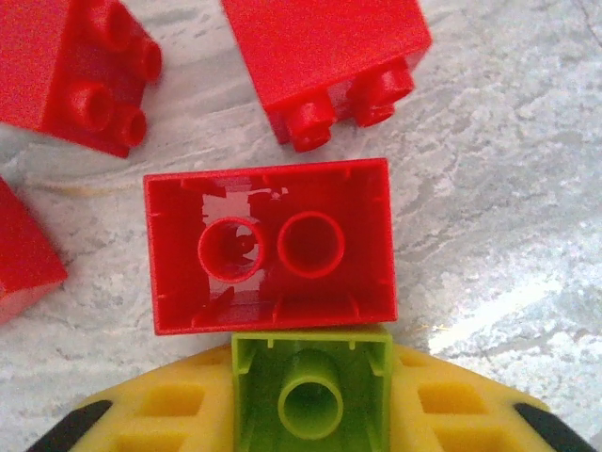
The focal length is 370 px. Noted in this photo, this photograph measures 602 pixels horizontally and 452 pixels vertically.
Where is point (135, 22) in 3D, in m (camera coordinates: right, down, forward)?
(-0.037, -0.045, 0.080)

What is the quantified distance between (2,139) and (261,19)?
79mm

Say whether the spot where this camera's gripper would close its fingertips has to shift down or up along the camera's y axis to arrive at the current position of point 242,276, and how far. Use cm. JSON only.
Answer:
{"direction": "up", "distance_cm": 2.5}

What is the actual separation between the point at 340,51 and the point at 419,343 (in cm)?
7.2

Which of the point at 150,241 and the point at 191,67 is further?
the point at 191,67

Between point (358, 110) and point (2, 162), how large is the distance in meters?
0.092

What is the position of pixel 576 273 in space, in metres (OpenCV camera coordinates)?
(0.069, 0.012, 0.094)

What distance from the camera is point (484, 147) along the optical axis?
0.093m

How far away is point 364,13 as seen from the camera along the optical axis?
0.063m

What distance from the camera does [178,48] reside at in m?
0.094

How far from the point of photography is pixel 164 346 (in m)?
0.096

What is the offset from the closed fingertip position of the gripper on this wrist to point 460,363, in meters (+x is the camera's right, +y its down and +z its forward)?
(0.039, 0.000, 0.002)

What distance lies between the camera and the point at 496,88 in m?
0.093

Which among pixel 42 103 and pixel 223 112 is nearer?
pixel 42 103

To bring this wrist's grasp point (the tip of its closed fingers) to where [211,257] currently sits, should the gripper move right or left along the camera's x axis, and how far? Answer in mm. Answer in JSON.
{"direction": "left", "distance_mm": 21}

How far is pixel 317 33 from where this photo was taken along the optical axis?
0.063 metres

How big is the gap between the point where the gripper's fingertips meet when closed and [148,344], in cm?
4.3

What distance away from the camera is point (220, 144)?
0.094 m

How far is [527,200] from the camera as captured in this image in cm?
9.4

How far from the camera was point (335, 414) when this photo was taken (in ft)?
0.234

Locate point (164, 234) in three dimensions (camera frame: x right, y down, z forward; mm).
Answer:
(-29, 2, 75)

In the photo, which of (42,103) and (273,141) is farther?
(273,141)

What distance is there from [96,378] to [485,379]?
0.094m

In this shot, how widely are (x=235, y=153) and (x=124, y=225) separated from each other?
0.112 ft
